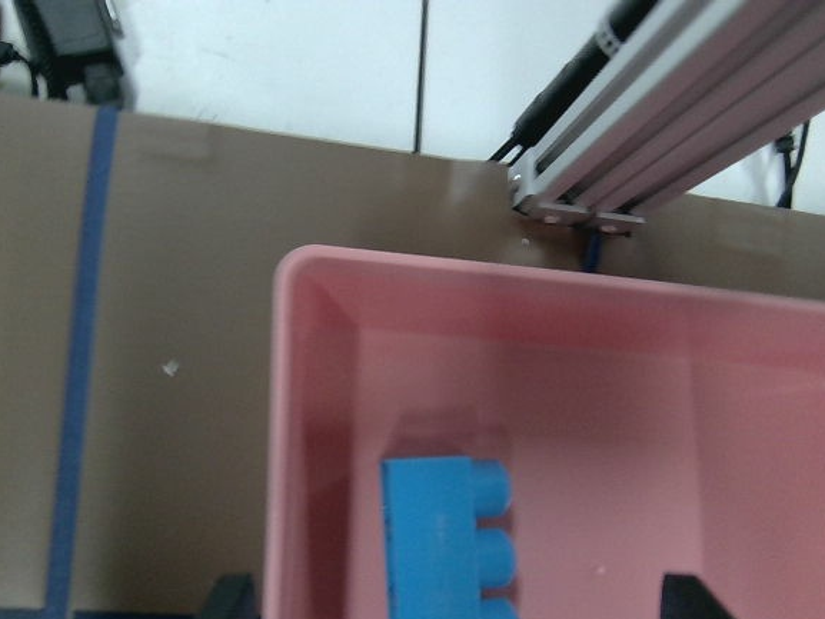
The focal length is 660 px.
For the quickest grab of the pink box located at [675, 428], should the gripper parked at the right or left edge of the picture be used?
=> Right
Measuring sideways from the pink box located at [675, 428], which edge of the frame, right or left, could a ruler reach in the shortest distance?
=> Right
